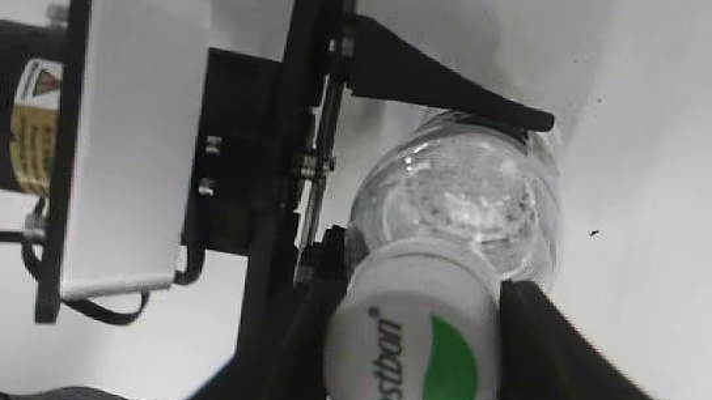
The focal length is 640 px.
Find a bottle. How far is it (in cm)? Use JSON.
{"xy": [454, 216], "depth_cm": 15.8}
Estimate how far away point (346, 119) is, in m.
0.28
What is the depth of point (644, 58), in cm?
24.9
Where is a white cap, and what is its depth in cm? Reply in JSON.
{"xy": [411, 360], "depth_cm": 10.1}
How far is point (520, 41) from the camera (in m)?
0.26
